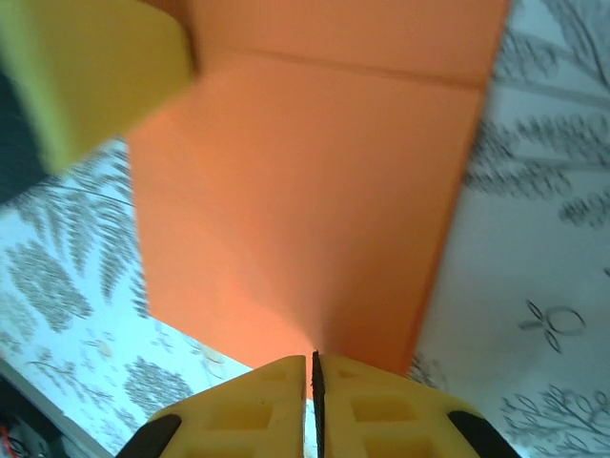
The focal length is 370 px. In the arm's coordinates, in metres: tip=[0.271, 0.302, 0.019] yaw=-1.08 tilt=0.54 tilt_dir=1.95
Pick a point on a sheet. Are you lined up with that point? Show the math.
Sheet: at (305, 191)
Where the gripper would land: (328, 350)
Error right in the picture ≈ -0.006 m
Error up in the picture ≈ 0.044 m
Picture right, in the arm's axes = (cos(yaw), sin(yaw)) = (cos(-1.08), sin(-1.08)) = (0.471, -0.882)
Picture up, in the arm's axes = (-sin(yaw), cos(yaw)) = (0.882, 0.471)
Move = error right * picture right + error up * picture up = -0.006 * (0.471, -0.882) + 0.044 * (0.882, 0.471) = (0.036, 0.026) m
Target = tip + move = (0.271, 0.302) + (0.036, 0.026) = (0.307, 0.328) m
Distance to move = sqrt(0.036^2 + 0.026^2) = 0.044 m
Lined up (within 0.02 m)? 0.044 >= 0.02, so no
